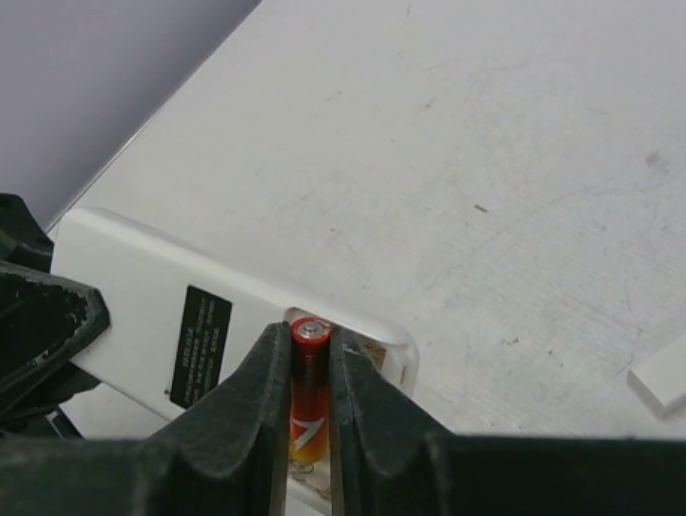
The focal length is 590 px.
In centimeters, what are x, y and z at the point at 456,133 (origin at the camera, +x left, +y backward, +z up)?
(-9.7, -51.0, 10.6)

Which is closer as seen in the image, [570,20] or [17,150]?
[570,20]

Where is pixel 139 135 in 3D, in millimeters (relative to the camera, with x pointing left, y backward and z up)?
(229, -657, 138)

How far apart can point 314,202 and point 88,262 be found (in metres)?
0.341

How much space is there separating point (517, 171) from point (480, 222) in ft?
0.175

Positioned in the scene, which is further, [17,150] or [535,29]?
[17,150]

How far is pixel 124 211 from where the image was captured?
602 millimetres

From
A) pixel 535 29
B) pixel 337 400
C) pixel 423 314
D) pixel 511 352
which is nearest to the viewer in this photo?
pixel 337 400

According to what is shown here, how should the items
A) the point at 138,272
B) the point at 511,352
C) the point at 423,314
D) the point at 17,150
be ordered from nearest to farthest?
the point at 138,272
the point at 511,352
the point at 423,314
the point at 17,150

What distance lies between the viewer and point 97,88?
666mm

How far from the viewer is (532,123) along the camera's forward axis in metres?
0.489

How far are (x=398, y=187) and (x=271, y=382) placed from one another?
411 millimetres

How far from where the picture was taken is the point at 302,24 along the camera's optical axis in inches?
25.71

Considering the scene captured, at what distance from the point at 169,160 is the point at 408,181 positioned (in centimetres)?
26.9

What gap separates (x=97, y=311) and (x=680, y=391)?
31.5cm

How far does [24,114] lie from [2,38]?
0.263ft

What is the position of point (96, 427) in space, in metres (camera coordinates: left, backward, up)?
(0.209, -0.487, -0.143)

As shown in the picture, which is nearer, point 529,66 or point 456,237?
point 456,237

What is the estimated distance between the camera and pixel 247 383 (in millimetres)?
102

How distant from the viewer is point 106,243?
0.187 m

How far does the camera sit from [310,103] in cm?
58.8

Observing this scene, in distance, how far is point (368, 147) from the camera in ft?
1.755

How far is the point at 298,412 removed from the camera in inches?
5.77
